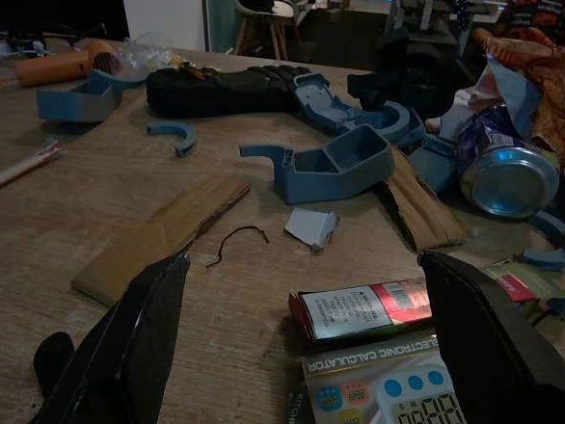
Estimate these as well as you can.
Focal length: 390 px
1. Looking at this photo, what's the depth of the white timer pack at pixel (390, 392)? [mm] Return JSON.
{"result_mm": 186}
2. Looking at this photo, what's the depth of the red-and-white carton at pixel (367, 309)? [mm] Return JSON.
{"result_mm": 213}
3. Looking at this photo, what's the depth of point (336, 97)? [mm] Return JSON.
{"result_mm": 468}
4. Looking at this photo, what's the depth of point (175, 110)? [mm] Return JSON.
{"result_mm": 443}
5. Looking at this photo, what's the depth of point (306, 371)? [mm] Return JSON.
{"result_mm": 192}
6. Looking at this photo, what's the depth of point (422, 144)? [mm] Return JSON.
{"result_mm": 387}
